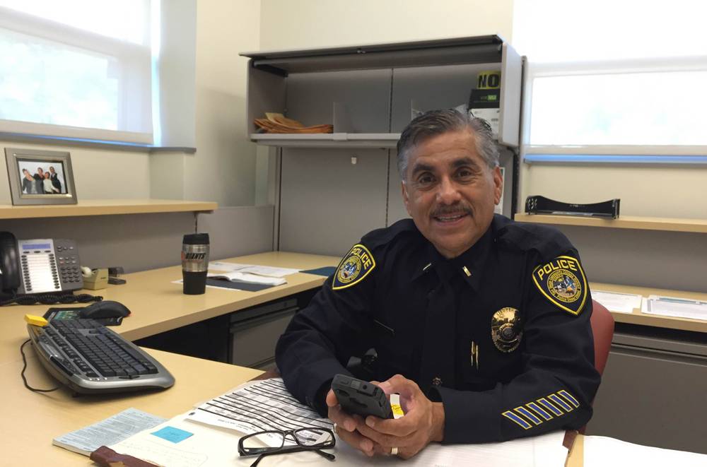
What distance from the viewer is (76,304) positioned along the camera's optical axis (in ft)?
6.07

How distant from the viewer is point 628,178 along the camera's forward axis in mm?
2617

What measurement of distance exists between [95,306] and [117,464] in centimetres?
89

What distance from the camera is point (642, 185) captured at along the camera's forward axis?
2.60 m

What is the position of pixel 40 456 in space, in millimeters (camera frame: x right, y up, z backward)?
(-455, -324, -853)

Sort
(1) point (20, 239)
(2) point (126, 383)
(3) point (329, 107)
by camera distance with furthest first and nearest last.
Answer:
(3) point (329, 107), (1) point (20, 239), (2) point (126, 383)

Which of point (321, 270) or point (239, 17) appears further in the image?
point (239, 17)

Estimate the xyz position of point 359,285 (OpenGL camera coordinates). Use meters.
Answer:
(0.01, -0.12, -1.35)

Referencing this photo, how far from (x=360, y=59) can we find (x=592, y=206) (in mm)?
1298

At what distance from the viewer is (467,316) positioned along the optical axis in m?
1.22

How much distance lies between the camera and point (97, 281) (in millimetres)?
2043

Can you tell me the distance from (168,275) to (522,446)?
1790 mm

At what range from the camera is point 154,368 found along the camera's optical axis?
1.16m

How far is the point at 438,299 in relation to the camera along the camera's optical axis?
1229mm

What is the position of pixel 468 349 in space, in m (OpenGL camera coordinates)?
(0.24, -0.24, -1.23)

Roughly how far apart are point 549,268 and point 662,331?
1.02 meters

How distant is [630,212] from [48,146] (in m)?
2.53

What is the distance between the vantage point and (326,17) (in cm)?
323

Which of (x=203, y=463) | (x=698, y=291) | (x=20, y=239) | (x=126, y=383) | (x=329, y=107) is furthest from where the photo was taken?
(x=329, y=107)

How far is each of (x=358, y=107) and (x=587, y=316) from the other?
2.16 m

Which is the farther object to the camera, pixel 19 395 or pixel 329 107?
pixel 329 107

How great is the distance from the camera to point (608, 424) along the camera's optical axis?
2.04 metres

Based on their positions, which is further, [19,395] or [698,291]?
[698,291]
